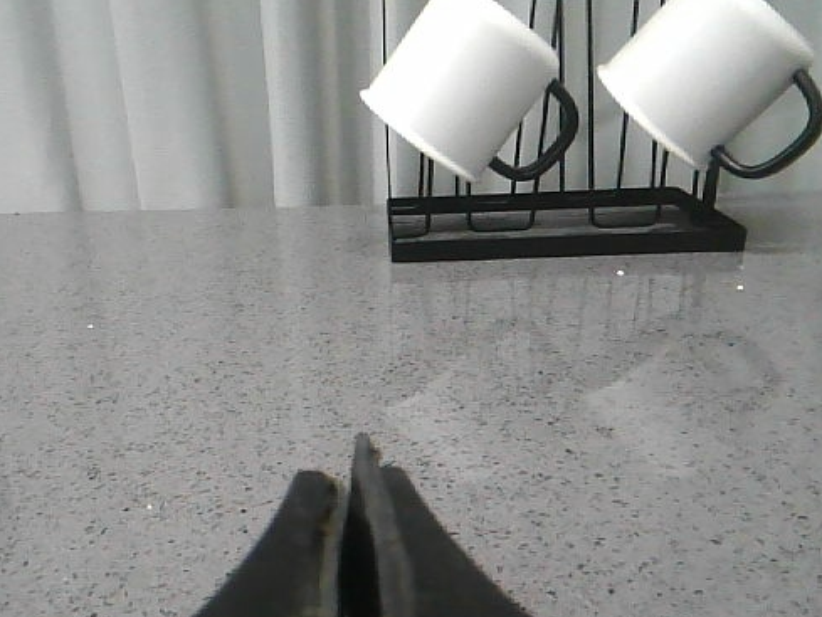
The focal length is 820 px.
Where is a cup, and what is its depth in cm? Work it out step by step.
Pixel: (715, 58)
Endpoints: (654, 15), (797, 157)
Size in the image = sqrt((797 - 654)**2 + (157 - 15)**2) = 202 px
Actual size ~ 11.6 cm
Depth = focal length * actual size / size in the image = 820 * 11.6 / 202 = 47.1 cm
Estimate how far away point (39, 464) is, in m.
0.320
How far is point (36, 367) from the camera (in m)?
0.409
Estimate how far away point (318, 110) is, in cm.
68.4
